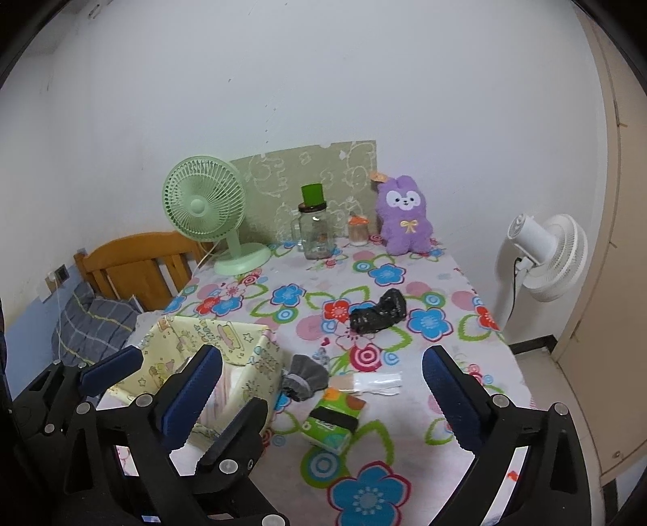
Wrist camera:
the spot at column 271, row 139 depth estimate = 60.6 cm
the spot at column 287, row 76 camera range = 50.3 cm
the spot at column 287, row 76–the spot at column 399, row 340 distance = 68.3 cm
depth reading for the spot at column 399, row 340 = 36.0 cm
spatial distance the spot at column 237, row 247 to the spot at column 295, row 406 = 48.4 cm
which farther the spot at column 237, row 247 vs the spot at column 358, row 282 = the spot at column 237, row 247
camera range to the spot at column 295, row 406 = 28.8 cm
